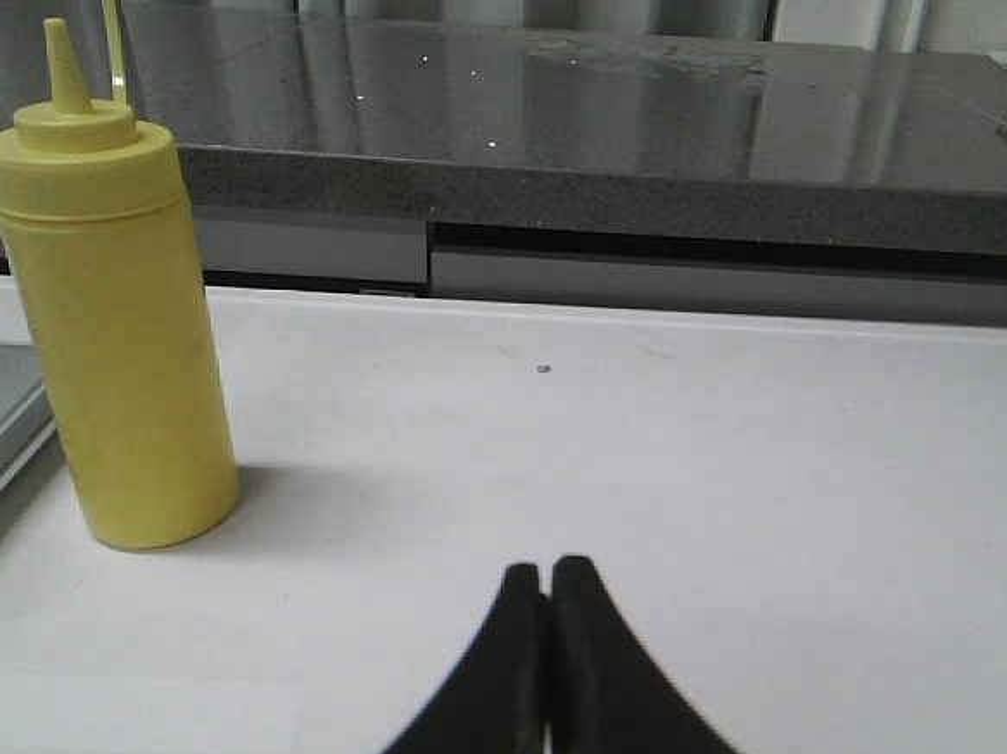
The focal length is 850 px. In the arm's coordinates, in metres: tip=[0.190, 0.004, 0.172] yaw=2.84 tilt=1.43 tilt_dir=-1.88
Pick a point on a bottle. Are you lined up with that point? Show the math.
Bottle: pixel (97, 228)
Going straight down, the gripper lands: below the image
Offset right in the image ≈ -0.155 m
Offset up in the image ≈ 0.191 m
Image right, in the arm's axes = (cos(yaw), sin(yaw)) = (cos(2.84), sin(2.84)) = (-0.955, 0.297)
Image up, in the arm's axes = (-sin(yaw), cos(yaw)) = (-0.297, -0.955)
Move = offset right × image right + offset up × image up = -0.155 × (-0.955, 0.297) + 0.191 × (-0.297, -0.955) = (0.091, -0.228) m
New position = tip + move = (0.190, 0.004) + (0.091, -0.228) = (0.281, -0.224) m
Distance to move = √(0.091² + (-0.228)²) = 0.245 m
Lined up (within 0.02 m)? 0.245 ≥ 0.02, so no
